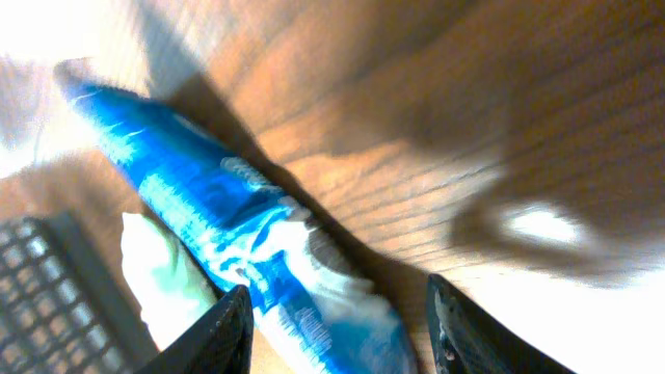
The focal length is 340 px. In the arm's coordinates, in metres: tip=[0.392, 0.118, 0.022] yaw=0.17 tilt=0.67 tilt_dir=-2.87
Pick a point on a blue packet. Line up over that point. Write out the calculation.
Blue packet: at (330, 326)
Going straight down, the gripper lands at: (391, 248)
Gap right in the image ≈ -0.006 m
Gap up in the image ≈ -0.020 m
Image right, in the arm's axes = (cos(yaw), sin(yaw)) = (cos(0.17), sin(0.17)) = (0.986, 0.169)
Image up, in the arm's axes = (-sin(yaw), cos(yaw)) = (-0.169, 0.986)
Move = gap right * image right + gap up * image up = -0.006 * (0.986, 0.169) + (-0.020) * (-0.169, 0.986) = (-0.003, -0.021) m
New position = tip + move = (0.392, 0.118) + (-0.003, -0.021) = (0.389, 0.097) m
Length of the move = sqrt((-0.003)^2 + (-0.021)^2) = 0.021 m
Lined up already (within 0.02 m)? 0.021 >= 0.02, so no
